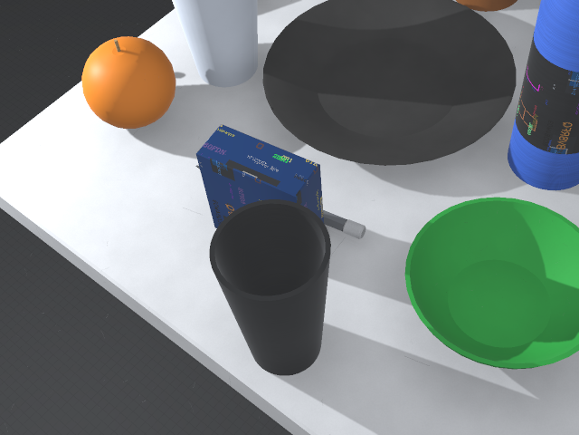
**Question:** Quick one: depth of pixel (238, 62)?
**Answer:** Pixel (238, 62) sits about 25.3 inches away.

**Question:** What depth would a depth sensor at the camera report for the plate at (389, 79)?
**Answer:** Somewhere near 25.6 inches.

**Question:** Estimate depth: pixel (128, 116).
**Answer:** 23.9 inches.

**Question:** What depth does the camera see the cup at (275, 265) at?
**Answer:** 19.4 inches.

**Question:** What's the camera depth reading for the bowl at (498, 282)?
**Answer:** Roughly 20.9 inches from the viewpoint.

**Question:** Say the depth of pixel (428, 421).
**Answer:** It's about 19.0 inches away.

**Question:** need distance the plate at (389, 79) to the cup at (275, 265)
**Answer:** I get 9.1 inches.

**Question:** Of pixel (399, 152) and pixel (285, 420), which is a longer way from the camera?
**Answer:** Looks like pixel (399, 152).

